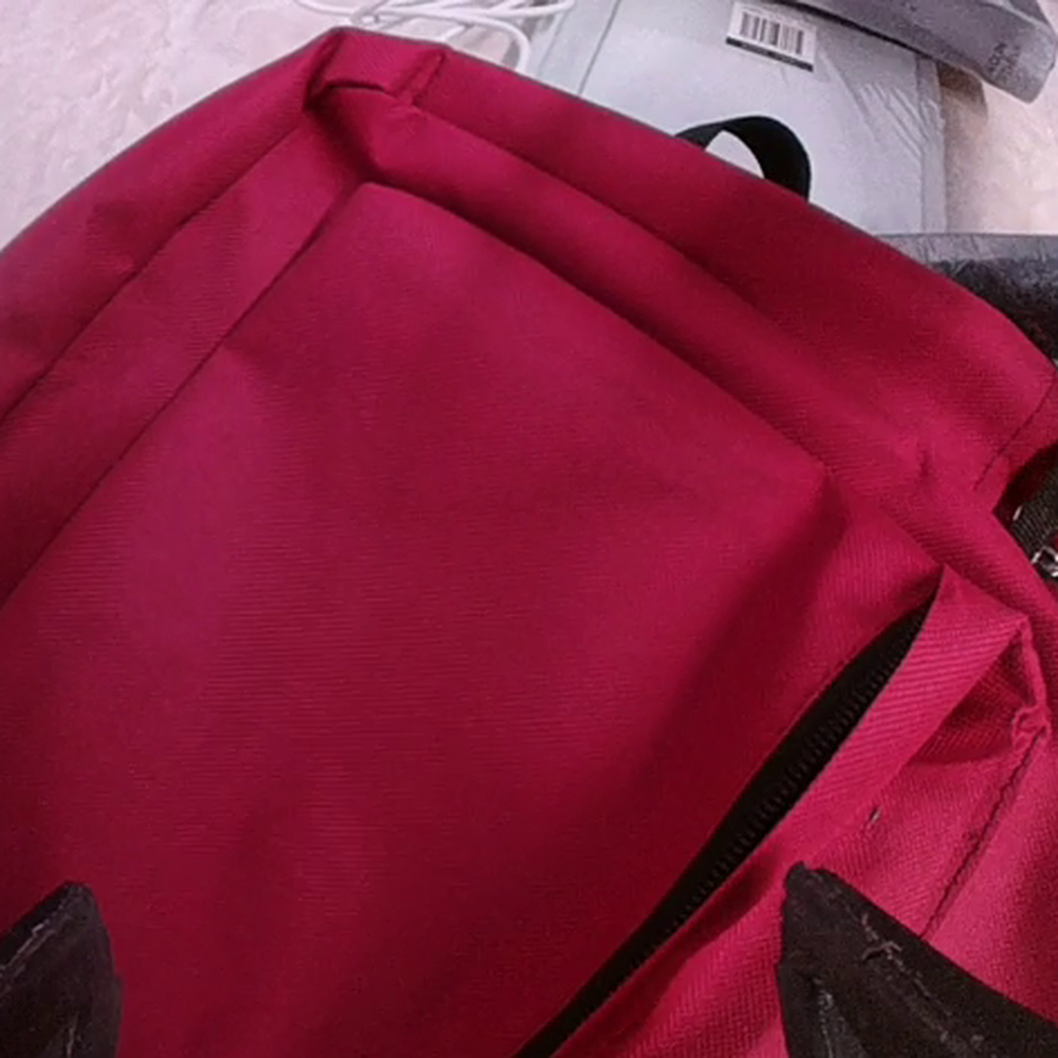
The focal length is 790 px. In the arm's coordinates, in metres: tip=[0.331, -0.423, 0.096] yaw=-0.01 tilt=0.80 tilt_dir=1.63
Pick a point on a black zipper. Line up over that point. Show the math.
Black zipper: pixel (843, 704)
Going straight down, the gripper lands at: (461, 899)
Gap right in the picture ≈ 0.067 m
Gap up in the picture ≈ 0.029 m
Picture right, in the arm's axes = (cos(yaw), sin(yaw)) = (cos(-0.01), sin(-0.01)) = (1.000, -0.010)
Picture up, in the arm's axes = (-sin(yaw), cos(yaw)) = (0.010, 1.000)
Move = gap right × picture right + gap up × picture up = 0.067 × (1.000, -0.010) + 0.029 × (0.010, 1.000) = (0.067, 0.028) m
New position = tip + move = (0.331, -0.423) + (0.067, 0.028) = (0.398, -0.395) m
Length of the move = √(0.067² + 0.028²) = 0.073 m
Lined up before the move (within 0.02 m)? 0.073 ≥ 0.02, so no
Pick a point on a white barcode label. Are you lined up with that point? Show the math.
White barcode label: pixel (763, 32)
Going straight down, the gripper lands at: (461, 899)
Gap right in the picture ≈ 0.119 m
Gap up in the picture ≈ 0.264 m
Picture right, in the arm's axes = (cos(yaw), sin(yaw)) = (cos(-0.01), sin(-0.01)) = (1.000, -0.010)
Picture up, in the arm's axes = (-sin(yaw), cos(yaw)) = (0.010, 1.000)
Move = gap right × picture right + gap up × picture up = 0.119 × (1.000, -0.010) + 0.264 × (0.010, 1.000) = (0.122, 0.263) m
New position = tip + move = (0.331, -0.423) + (0.122, 0.263) = (0.453, -0.160) m
Length of the move = √(0.122² + 0.263²) = 0.290 m
Lined up (within 0.02 m)? 0.290 ≥ 0.02, so no
